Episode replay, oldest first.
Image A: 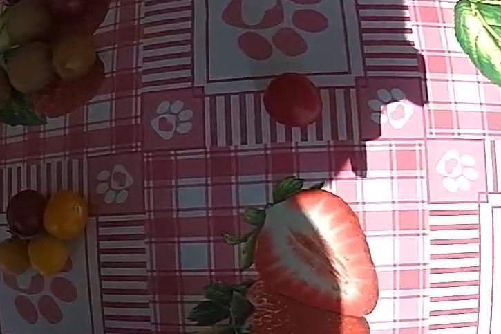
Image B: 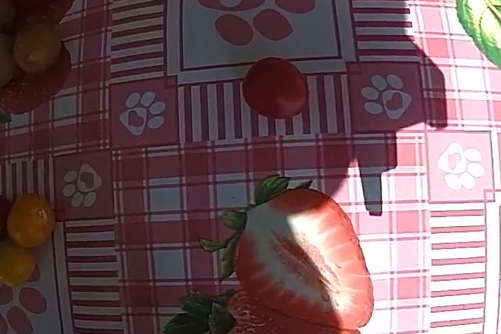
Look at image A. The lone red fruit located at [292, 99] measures 2.4 cm across.
